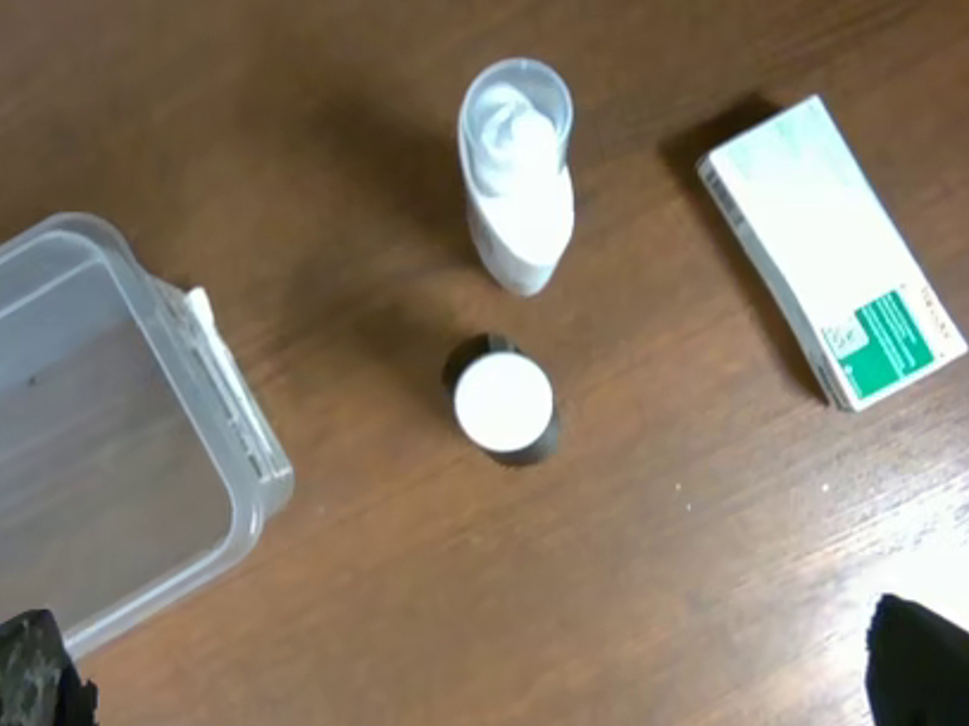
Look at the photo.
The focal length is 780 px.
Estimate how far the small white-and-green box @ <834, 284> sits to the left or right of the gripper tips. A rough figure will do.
Approximately 16 centimeters right.
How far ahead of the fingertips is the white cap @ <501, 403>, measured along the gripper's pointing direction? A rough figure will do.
I'd say 14 centimeters.
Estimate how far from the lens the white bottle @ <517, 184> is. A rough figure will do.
Around 23 centimeters.
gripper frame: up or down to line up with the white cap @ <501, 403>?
Move down.
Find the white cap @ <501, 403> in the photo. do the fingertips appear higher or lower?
In the photo, the fingertips appear lower than the white cap @ <501, 403>.
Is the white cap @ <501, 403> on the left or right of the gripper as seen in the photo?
Right, that's it.
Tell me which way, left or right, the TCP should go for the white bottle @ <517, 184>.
From what I can see, right.
